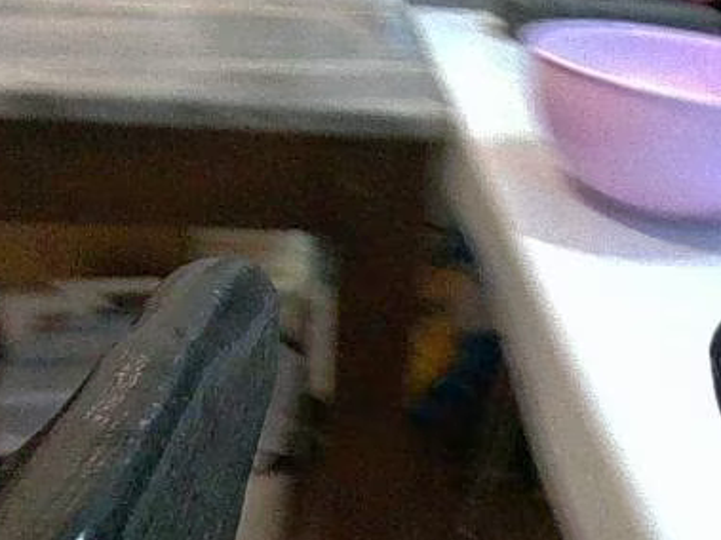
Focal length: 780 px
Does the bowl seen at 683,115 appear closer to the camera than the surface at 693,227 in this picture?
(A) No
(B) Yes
(B)
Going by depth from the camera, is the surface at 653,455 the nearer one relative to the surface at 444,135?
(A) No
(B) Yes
(B)
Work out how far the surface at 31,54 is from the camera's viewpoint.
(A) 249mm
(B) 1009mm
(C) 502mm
(C)
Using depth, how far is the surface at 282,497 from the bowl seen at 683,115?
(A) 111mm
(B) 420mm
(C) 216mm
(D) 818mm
(D)
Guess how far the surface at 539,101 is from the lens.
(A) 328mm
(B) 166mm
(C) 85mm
(A)
